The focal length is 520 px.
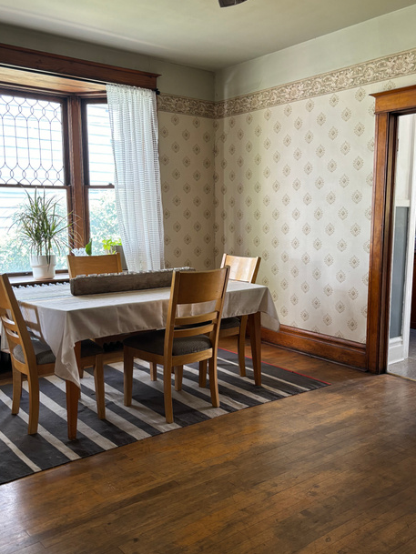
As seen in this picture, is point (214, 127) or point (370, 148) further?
point (214, 127)

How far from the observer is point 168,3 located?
3.87m

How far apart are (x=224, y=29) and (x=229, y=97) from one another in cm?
123

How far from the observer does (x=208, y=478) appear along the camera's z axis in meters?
2.62

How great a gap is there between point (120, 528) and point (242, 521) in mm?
522

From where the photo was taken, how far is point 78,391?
306 cm

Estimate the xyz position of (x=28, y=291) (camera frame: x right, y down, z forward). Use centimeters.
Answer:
(-122, 10, 358)

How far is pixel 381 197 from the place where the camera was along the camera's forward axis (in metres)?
4.19

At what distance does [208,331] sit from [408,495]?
156 cm

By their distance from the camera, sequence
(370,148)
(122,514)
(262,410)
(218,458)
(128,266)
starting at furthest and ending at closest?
1. (128,266)
2. (370,148)
3. (262,410)
4. (218,458)
5. (122,514)

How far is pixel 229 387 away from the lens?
398 centimetres

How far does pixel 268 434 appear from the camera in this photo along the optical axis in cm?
313

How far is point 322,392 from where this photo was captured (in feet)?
12.8

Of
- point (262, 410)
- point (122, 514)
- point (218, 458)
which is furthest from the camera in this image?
point (262, 410)

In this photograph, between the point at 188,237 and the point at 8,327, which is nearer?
the point at 8,327

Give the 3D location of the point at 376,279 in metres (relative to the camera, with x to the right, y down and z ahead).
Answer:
(1.39, 0.02, 4.27)

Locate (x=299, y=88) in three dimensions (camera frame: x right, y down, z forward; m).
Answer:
(0.85, -1.75, 4.87)

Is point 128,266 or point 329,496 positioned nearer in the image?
point 329,496

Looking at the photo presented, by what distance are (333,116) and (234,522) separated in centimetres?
355

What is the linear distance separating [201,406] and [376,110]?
8.87 ft

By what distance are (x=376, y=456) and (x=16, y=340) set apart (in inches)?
85.6

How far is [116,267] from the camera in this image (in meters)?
4.36

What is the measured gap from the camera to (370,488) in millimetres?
2477
